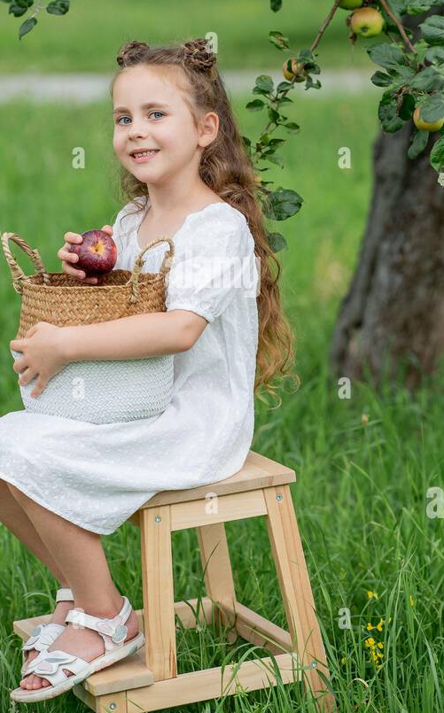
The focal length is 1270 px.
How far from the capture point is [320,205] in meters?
6.35

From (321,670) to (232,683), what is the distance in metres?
0.20

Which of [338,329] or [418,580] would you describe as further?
[338,329]

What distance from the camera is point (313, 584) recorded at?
2.88m

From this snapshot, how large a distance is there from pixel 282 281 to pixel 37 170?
95.9 inches

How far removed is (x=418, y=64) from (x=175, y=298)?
588 millimetres

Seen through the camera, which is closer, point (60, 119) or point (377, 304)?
point (377, 304)

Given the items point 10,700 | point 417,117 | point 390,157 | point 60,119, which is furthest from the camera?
point 60,119

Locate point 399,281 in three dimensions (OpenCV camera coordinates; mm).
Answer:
(560, -238, 4022)

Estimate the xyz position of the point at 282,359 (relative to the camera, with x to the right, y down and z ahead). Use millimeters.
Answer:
(127, 5, 2686)

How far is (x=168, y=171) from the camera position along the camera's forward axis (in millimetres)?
2374

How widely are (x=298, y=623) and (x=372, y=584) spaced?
0.43 metres

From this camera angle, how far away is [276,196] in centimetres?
251

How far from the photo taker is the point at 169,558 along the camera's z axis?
7.71 feet

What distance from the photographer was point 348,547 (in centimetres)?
301

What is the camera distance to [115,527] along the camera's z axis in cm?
230

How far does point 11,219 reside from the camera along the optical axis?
610 centimetres

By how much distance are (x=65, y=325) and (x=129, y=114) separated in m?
0.43

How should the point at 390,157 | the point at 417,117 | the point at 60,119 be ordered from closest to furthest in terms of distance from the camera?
the point at 417,117, the point at 390,157, the point at 60,119

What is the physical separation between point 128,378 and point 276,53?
1070 cm

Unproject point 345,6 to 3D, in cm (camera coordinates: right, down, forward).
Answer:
(23, -66, 239)

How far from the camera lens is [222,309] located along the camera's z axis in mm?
2311
